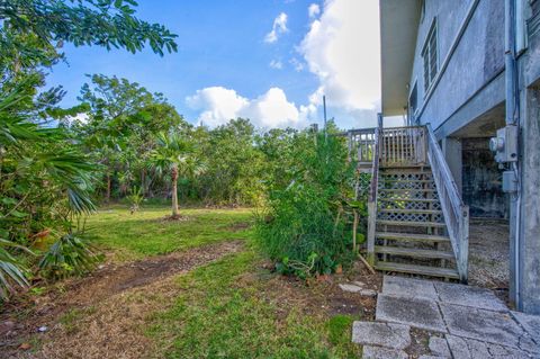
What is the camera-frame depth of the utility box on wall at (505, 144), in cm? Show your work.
Edge pixels: (504, 126), (504, 163)
Physical size across the view ≈ 36.0 cm
Size in pixels = 163 − 126 = 37 px
Focal length ≈ 260 px
Distance = focal length × physical size ÷ size in pixels = 260 × 36.0 ÷ 37 = 253.0 cm
